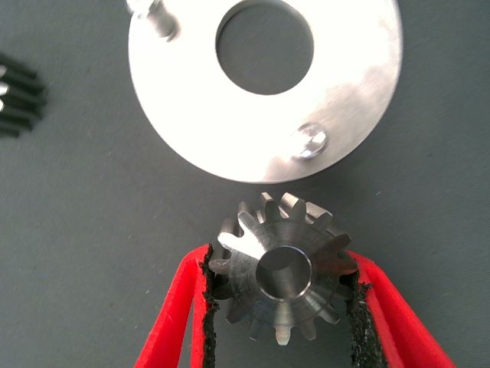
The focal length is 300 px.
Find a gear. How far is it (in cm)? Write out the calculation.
Location: (281, 266)
Edges: (253, 339), (310, 203)
Apparent span = √((310 - 253)² + (339 - 203)²) = 147 px
Physical span ≈ 4.4 cm
Distance = focal length · physical span / apparent span = 300 · 4.4 / 147 = 9.0 cm
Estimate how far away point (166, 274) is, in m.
0.155
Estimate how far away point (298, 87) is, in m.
0.148
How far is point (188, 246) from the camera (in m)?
0.155
